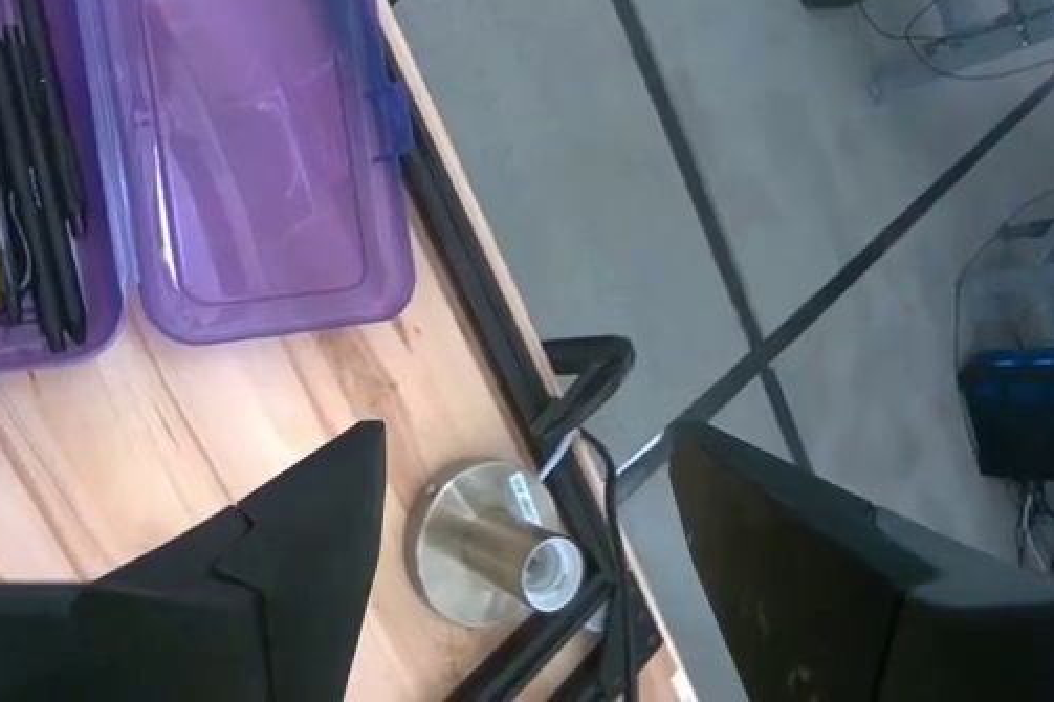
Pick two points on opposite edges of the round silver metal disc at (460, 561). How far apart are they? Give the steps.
Actual size ≈ 9.0 cm
Edges: (415, 587), (546, 513)
Size in the image = sqrt((546 - 415)^2 + (587 - 513)^2) = 150 px
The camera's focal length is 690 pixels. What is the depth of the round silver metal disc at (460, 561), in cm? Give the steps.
Distance from the camera = focal length * actual size / size in the image = 690 * 9.0 / 150 = 41.4 cm
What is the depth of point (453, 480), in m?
0.39
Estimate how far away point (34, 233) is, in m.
0.29
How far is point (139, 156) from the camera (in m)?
0.32
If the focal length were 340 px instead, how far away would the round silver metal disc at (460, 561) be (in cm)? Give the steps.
Distance from the camera = focal length * actual size / size in the image = 340 * 9.0 / 150 = 20.4 cm
